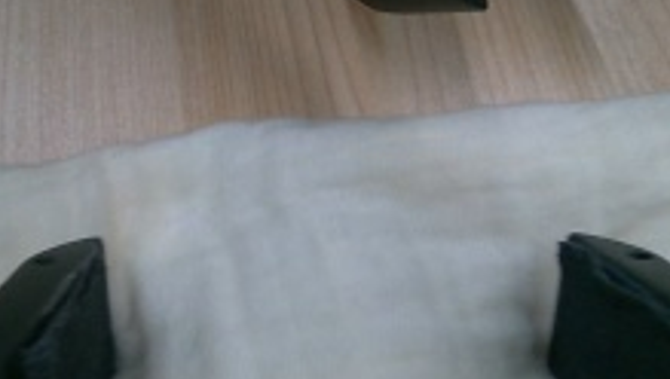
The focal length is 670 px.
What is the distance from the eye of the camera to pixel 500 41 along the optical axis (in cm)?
13.7

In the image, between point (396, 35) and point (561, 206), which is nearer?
point (561, 206)

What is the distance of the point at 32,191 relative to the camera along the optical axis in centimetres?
9.4

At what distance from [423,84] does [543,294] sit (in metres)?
0.052

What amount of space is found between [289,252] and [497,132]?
3.7 centimetres

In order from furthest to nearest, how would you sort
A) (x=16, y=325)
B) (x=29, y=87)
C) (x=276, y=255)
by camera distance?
1. (x=29, y=87)
2. (x=276, y=255)
3. (x=16, y=325)

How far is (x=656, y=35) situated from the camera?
0.141m

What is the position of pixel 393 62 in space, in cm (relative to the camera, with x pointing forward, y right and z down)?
(13.2, 1.1, -2.4)

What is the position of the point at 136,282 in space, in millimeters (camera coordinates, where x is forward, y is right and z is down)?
(89, -27, 13)

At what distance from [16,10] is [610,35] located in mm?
120

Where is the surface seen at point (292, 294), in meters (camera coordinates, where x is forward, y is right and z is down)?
(0.088, -0.006, 0.014)

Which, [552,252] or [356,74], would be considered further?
[356,74]

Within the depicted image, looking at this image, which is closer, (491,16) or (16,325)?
(16,325)

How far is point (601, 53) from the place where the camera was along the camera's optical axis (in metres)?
0.138

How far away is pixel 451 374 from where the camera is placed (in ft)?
0.282

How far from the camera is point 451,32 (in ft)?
0.450

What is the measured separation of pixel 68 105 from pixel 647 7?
4.62 inches

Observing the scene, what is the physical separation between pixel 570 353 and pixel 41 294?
0.209ft

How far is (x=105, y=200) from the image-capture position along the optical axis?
3.70 inches

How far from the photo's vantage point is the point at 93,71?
126mm

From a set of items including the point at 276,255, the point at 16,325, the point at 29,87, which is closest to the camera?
the point at 16,325

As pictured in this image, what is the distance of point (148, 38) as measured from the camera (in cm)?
13.1

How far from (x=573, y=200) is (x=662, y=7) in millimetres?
66
